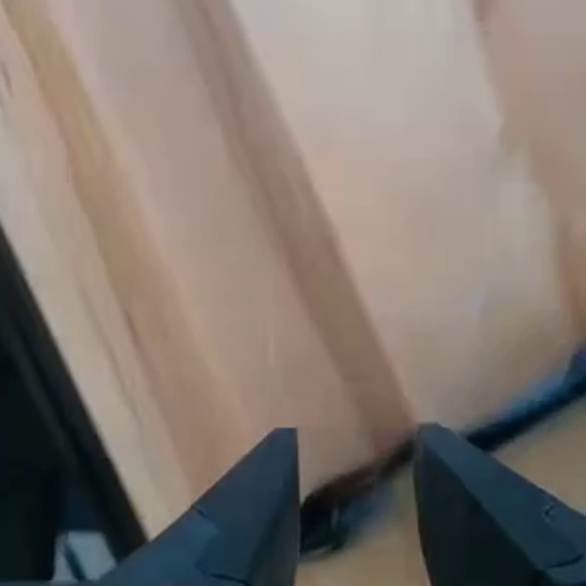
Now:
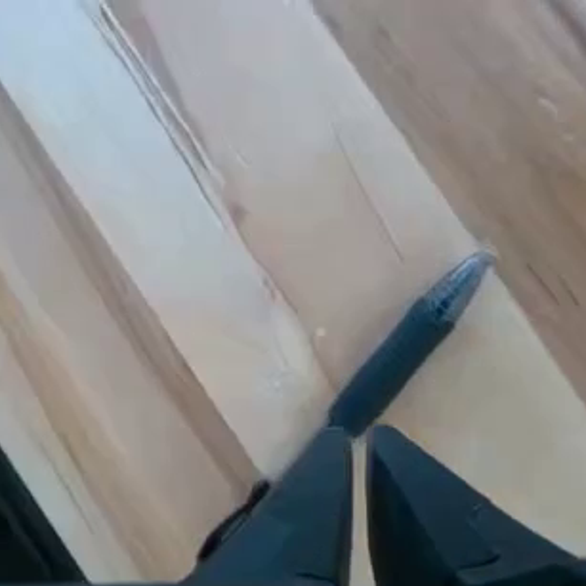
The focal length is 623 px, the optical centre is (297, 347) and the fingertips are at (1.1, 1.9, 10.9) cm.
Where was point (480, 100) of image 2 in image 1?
out of view
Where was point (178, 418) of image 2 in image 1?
[298, 309]
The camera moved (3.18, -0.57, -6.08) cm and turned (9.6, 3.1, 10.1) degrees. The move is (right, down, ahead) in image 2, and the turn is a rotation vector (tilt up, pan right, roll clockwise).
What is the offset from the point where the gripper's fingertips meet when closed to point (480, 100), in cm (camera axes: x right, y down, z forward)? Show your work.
In image 1: out of view, so can't triangulate
Estimated depth ≈ 13.4 cm
Right of the camera = (x − centre x) × depth ÷ focal length = (480 − 297) × 13.4 ÷ 623 = 3.9 cm
Down from the camera = (y − centre y) × depth ÷ focal length = (100 − 347) × 13.4 ÷ 623 = -5.3 cm
Offset = (right, down, depth) − fingertips = (3.9, -5.3, 13.4) − (1.1, 1.9, 10.9) = (2.8, -7.2, 2.5) cm
Would closing now pinch that exact spot? no
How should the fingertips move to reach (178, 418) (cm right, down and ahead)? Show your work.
In image 1: (298, 309)
Lens distortion: small
With the camera's turn undone = (298, 309) rotated by (-9.6, -3.1, -10.1) degrees = (267, 417)
Disparity in x = 267 − 178 = 89 px
Pixels from centre = 267 − 297 = -30 px
Depth = (focal length × move right − pixels from centre × move ahead) ÷ disparity = (623 × 3.18 − (-30) × (-6.08)) ÷ 89 = (1981.14 − 182.4) ÷ 89 = 1798.74 ÷ 89 = 20.2 cm
Right of the camera = (x − centre x) × depth ÷ focal length = (178 − 297) × 20.2 ÷ 623 = -3.9 cm
Down from the camera = (y − centre y) × depth ÷ focal length = (418 − 347) × 20.2 ÷ 623 = 2.3 cm
Offset = (right, down, depth) − fingertips = (-3.9, 2.3, 20.2) − (1.1, 1.9, 10.9) = (-5.0, 0.4, 9.3) cm
Would closing now pinch that exact spot? no
